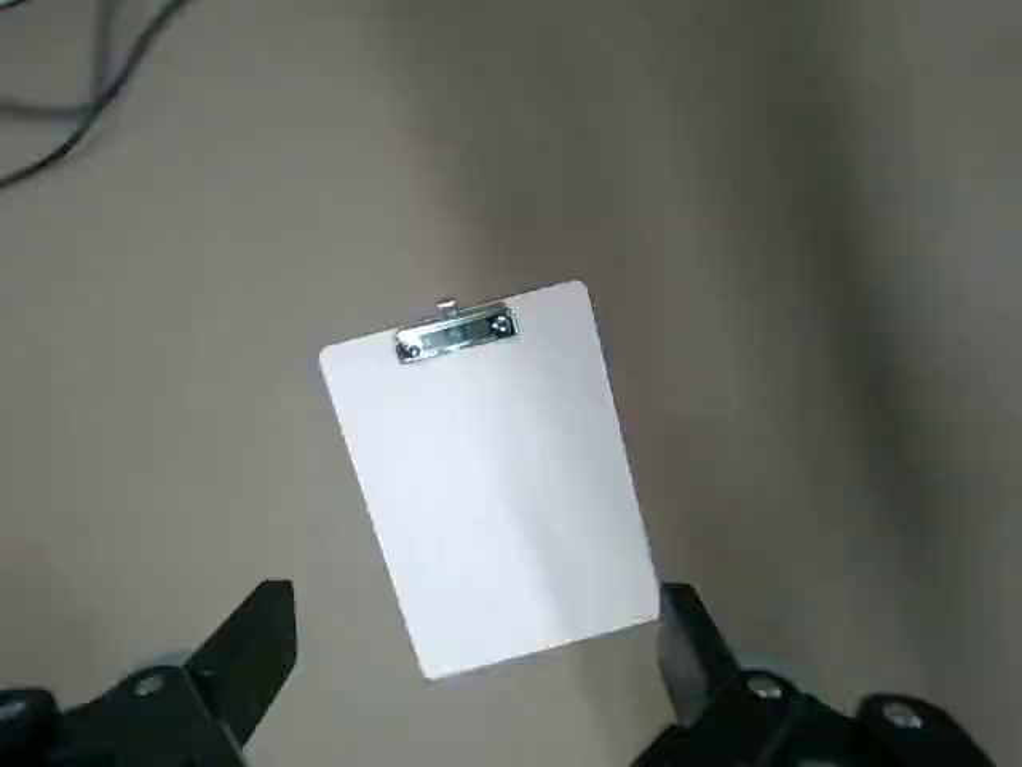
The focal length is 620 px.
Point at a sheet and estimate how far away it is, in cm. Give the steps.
Pixel: (486, 480)
Endpoints: (449, 311), (539, 651)
Size in the image = sqrt((539 - 449)^2 + (651 - 311)^2) = 352 px
Real size: about 31.3 cm
Depth = focal length * real size / size in the image = 620 * 31.3 / 352 = 55.1 cm
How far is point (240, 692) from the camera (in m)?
0.11
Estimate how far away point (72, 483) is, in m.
0.51
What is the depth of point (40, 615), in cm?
52.3
